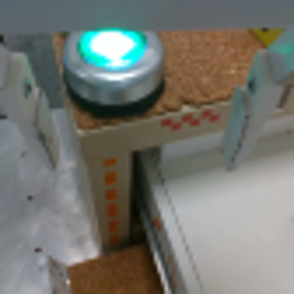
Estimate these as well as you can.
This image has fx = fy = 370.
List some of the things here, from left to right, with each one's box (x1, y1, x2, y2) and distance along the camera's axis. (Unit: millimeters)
1. brown cork block: [70, 245, 164, 294]; 418 mm
2. wooden cork-topped shelf: [74, 28, 262, 130]; 288 mm
3. white drawer: [140, 133, 294, 294]; 335 mm
4. yellow object: [252, 28, 284, 46]; 299 mm

